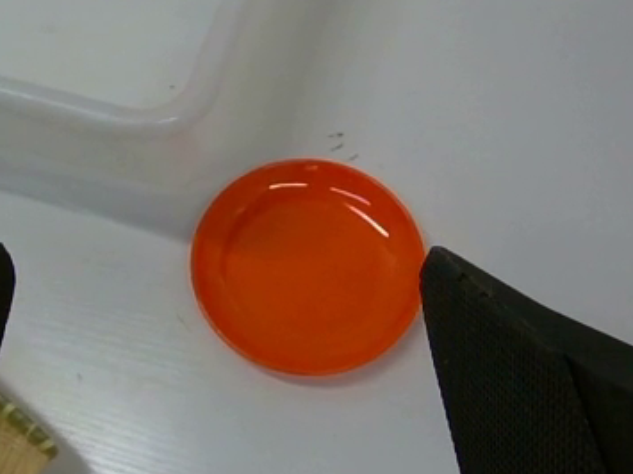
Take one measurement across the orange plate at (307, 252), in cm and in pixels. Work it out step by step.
Actual size ≈ 14.6 cm
Edges: (307, 161), (307, 375)
Size in pixels = 375 - 161 = 214 px
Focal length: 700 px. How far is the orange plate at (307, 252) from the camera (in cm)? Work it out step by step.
Distance = focal length · actual size / size in pixels = 700 · 14.6 / 214 = 47.8 cm
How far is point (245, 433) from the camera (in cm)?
41.0
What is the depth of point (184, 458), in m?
0.40
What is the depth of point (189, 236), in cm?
48.0
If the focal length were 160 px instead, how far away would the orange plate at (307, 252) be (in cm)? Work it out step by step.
Distance = focal length · actual size / size in pixels = 160 · 14.6 / 214 = 10.9 cm
